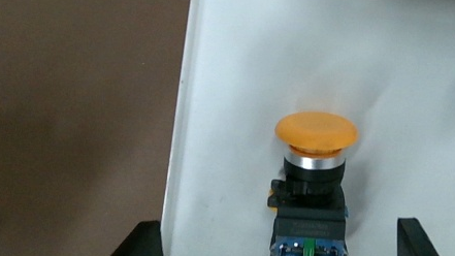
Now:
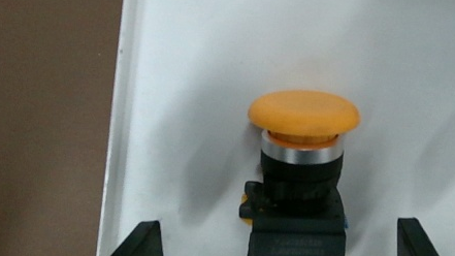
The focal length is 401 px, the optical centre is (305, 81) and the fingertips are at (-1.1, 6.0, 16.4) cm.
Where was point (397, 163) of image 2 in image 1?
[389, 168]
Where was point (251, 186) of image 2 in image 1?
[276, 183]
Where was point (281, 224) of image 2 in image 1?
[298, 212]
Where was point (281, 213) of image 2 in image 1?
[298, 204]
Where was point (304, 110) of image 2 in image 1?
[317, 128]
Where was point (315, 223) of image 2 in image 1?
[323, 212]
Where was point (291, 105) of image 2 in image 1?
[306, 126]
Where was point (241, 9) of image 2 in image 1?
[271, 51]
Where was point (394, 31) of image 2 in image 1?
[388, 67]
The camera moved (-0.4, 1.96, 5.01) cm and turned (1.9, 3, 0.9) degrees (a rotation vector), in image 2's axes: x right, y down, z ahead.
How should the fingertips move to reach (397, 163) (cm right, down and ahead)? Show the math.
Same point in image 1: (389, 168)
Lens distortion: small
With the camera's turn undone = (389, 168) rotated by (-1.9, -3, -0.9) degrees = (369, 180)
Disparity in x = 369 - 397 = -28 px
Pixels from centre = 369 - 305 = 64 px
Depth = (focal length * move right - pixels from centre * move ahead) / disparity = (401 * (-0.4) - 64 * 5.01) / (-28) = (-160.4 - 320.64) / (-28) = -481.04 / (-28) = 17.2 cm
Right of the camera = (x - centre x) * depth / focal length = (397 - 305) * 17.2 / 401 = 3.9 cm
Down from the camera = (y - centre y) * depth / focal length = (163 - 81) * 17.2 / 401 = 3.5 cm
From the fingertips = (right, down, depth) - fingertips = (3.9, 3.5, 17.2) - (-1.1, 6.0, 16.4) = (5.0, -2.5, 0.8) cm
Between the fingers? no
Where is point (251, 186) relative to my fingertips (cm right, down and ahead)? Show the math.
Same point in image 1: (276, 183)
Lens distortion: small, but there's too little parallax to triangulate reliably
Depth: about 16.2 cm
Right of the camera = (x - centre x) * depth / focal length = (251 - 305) * 16.2 / 401 = -2.2 cm
Down from the camera = (y - centre y) * depth / focal length = (186 - 81) * 16.2 / 401 = 4.2 cm
From the fingertips = (right, down, depth) - fingertips = (-2.2, 4.2, 16.2) - (-1.1, 6.0, 16.4) = (-1.1, -1.8, -0.2) cm
Between the fingers? maybe
